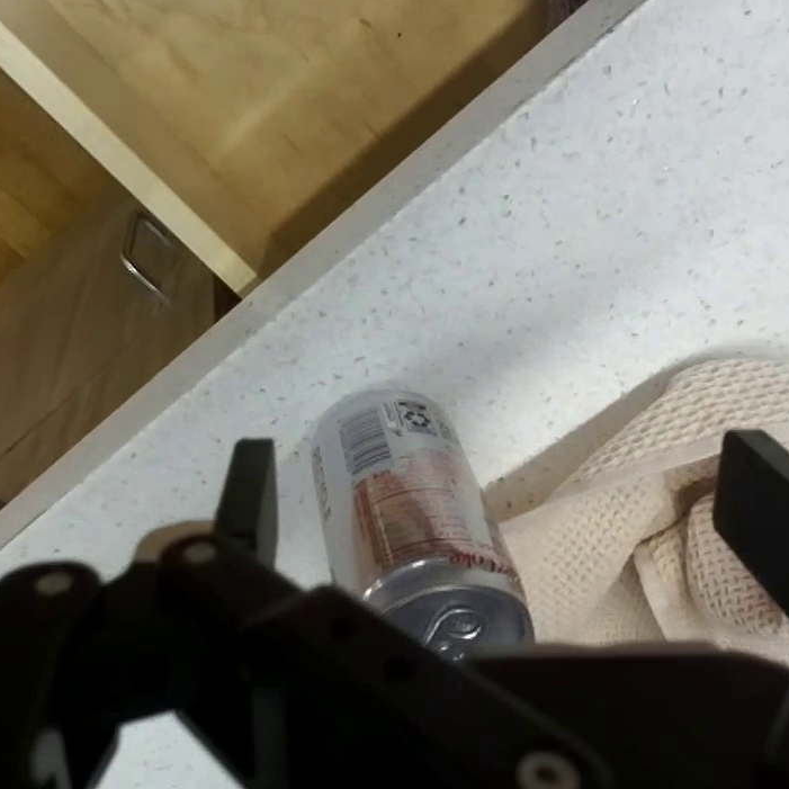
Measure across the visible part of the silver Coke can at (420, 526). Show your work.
Physical size ~ 5.2 cm
Endpoints: (330, 566), (482, 499)
Size in the image = sqrt((482 - 330)**2 + (566 - 499)**2) = 166 px
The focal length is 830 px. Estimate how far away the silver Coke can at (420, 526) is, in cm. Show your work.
Distance = focal length * physical size / size in the image = 830 * 5.2 / 166 = 26.0 cm
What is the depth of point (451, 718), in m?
0.08
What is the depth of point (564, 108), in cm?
26.2
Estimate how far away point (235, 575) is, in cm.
11.1
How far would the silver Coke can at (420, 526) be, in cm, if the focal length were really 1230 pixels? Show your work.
Distance = focal length * physical size / size in the image = 1230 * 5.2 / 166 = 38.5 cm
